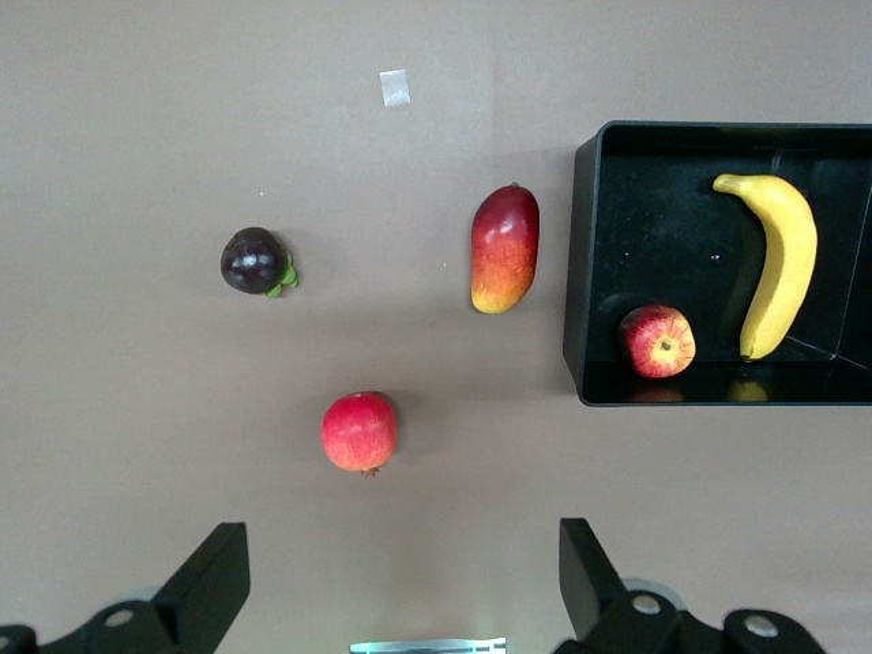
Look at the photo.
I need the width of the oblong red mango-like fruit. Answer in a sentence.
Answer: Edge to edge, the oblong red mango-like fruit spans 60 millimeters.
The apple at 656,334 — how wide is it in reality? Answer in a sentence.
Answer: For the apple at 656,334, the width is 62 millimeters.
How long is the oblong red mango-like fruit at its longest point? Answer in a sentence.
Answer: The overall length of the oblong red mango-like fruit works out to 114 millimeters.
